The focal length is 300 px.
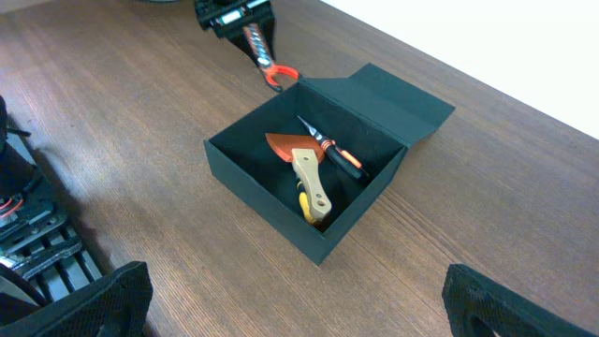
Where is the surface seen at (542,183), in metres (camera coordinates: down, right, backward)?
(0.027, 0.395, -0.484)

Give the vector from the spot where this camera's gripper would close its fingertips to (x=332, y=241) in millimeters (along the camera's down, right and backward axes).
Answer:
(52, 43, -263)

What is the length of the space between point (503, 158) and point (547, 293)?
0.223 m

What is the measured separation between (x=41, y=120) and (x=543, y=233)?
0.800 meters

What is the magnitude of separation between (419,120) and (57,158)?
1.966 ft

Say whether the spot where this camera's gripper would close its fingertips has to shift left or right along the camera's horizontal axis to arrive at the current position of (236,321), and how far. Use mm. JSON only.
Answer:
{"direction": "left", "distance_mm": 67}

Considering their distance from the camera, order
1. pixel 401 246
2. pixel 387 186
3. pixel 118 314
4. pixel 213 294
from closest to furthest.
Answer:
pixel 118 314
pixel 213 294
pixel 401 246
pixel 387 186

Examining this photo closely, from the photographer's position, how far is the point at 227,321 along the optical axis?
336 mm

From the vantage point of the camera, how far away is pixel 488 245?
0.412m

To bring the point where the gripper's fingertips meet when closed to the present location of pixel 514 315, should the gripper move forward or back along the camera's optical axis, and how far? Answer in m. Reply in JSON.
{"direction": "back", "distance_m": 0.030}

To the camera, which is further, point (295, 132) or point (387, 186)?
point (295, 132)

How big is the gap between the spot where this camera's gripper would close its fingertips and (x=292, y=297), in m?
0.287

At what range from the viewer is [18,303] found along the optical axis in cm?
21.3

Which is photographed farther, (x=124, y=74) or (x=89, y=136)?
(x=124, y=74)

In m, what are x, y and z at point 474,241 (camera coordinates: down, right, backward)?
(0.101, 0.245, -0.415)

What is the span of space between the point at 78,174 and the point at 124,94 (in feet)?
0.598

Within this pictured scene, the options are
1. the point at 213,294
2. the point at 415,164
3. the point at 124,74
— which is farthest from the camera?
the point at 124,74

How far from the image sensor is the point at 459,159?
0.505 m

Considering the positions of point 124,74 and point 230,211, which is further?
point 124,74

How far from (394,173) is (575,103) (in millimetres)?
413

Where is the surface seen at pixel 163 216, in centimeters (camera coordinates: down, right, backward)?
(6.7, -18.0, -40.9)

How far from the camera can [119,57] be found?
61.9 cm

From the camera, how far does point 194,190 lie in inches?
17.20

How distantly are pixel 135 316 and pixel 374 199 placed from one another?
38.5 cm

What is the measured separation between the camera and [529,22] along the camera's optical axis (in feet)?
1.786

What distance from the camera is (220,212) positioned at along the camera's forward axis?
0.418 meters

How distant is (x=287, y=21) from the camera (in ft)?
2.456
